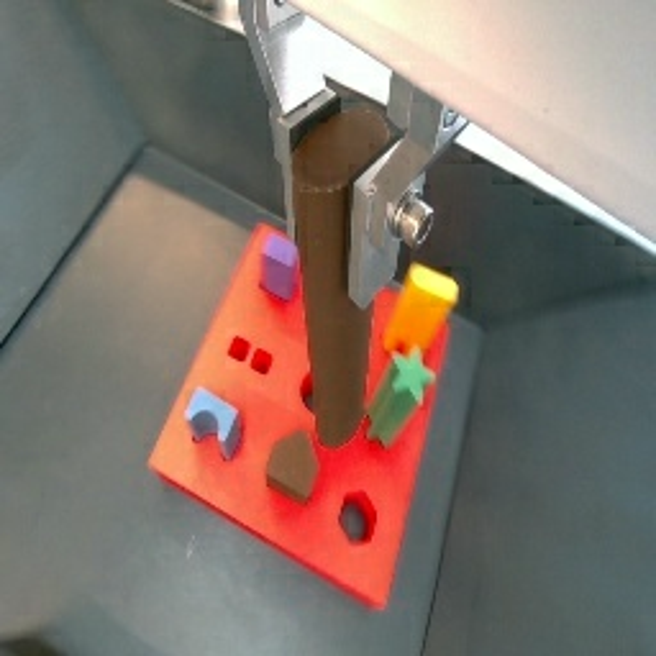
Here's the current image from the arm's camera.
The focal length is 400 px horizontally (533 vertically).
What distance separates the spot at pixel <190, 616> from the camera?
14.3 in
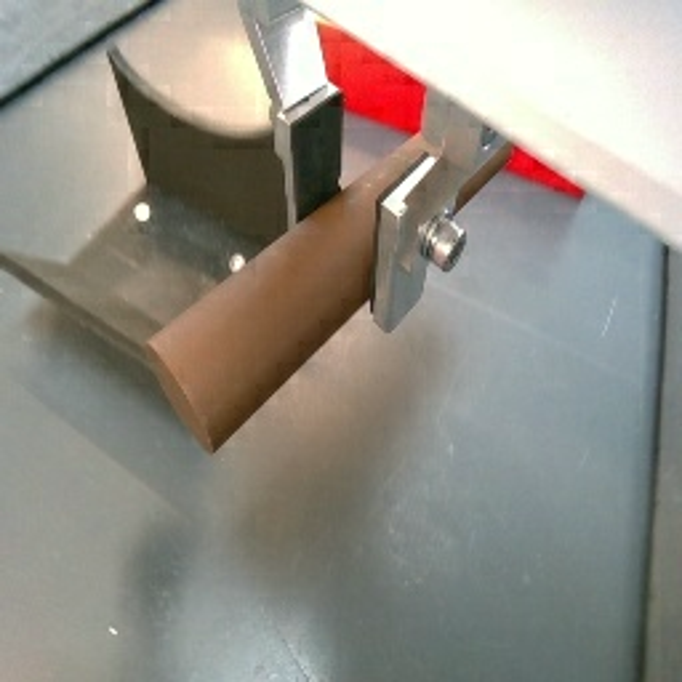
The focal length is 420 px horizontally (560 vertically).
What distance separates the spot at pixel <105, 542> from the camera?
7.2 in
